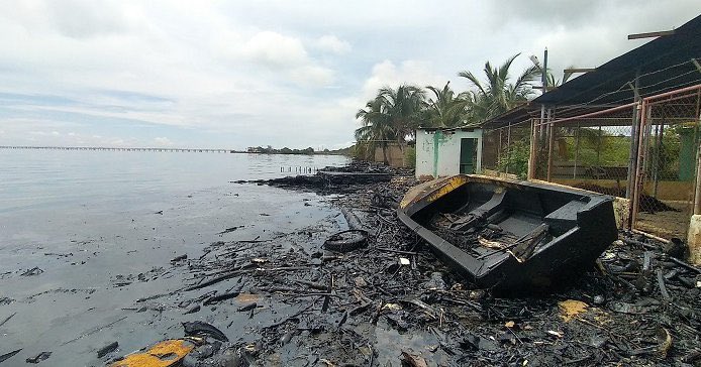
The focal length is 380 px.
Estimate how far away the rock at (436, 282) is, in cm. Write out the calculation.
Edge pixels: (424, 285), (446, 285)
Real size ≈ 29.5 cm
Apparent size = 446 − 424 = 22 px
Distance from the camera = focal length × real size / apparent size = 380 × 29.5 / 22 = 509.5 cm
